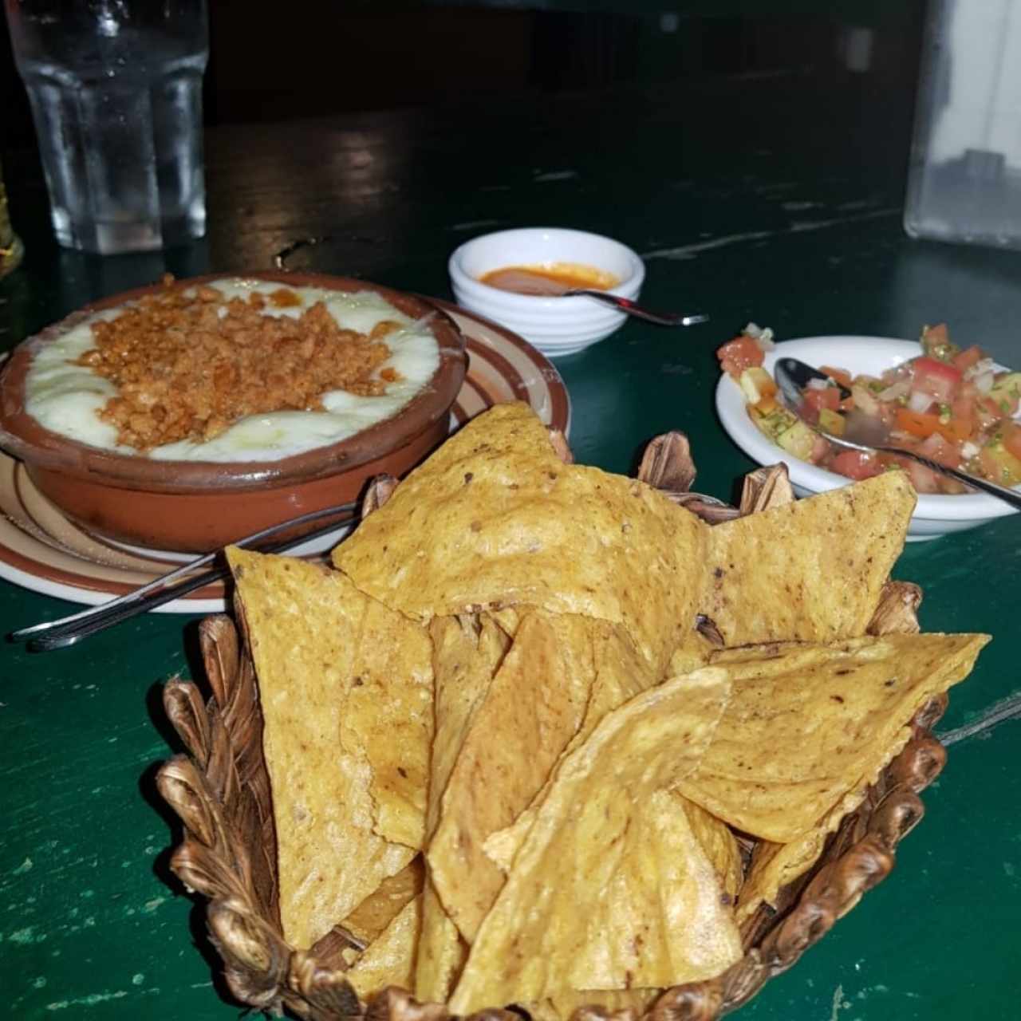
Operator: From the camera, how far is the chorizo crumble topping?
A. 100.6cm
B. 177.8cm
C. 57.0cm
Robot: C
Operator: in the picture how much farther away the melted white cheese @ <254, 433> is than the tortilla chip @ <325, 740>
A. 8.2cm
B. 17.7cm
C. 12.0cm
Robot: A
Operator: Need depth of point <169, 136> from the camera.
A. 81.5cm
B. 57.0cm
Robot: A
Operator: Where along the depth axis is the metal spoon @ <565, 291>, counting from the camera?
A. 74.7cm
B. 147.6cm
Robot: A
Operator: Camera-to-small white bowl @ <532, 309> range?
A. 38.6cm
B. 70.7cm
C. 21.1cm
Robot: B
